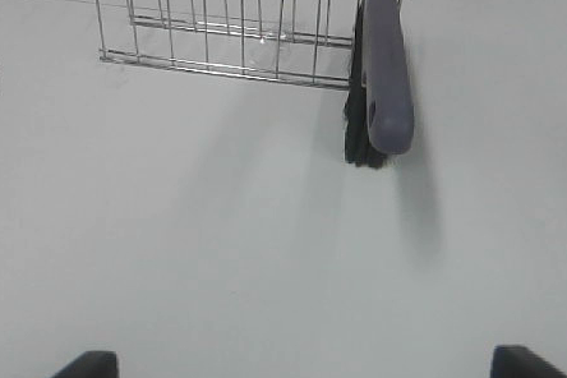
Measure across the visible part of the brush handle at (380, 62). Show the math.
True size: about 3.2 cm
Edge pixels: (363, 64), (405, 60)
Size in the image = sqrt((405 - 363)^2 + (64 - 60)^2) = 42 px
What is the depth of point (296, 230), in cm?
50.6
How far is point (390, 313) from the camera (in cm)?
45.2
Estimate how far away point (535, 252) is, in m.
0.498
